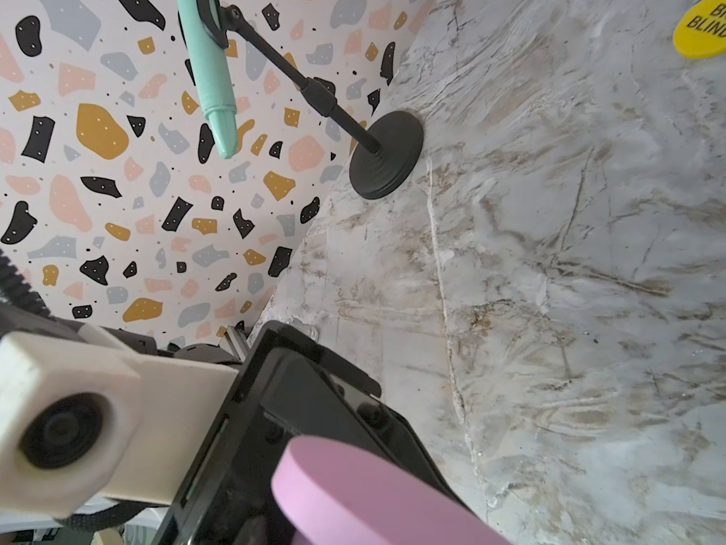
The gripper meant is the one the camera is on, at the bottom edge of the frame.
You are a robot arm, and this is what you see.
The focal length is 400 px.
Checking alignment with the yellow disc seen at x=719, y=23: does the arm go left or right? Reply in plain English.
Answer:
Right.
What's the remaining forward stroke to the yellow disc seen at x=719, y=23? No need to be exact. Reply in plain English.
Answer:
The yellow disc seen at x=719, y=23: 30 cm.
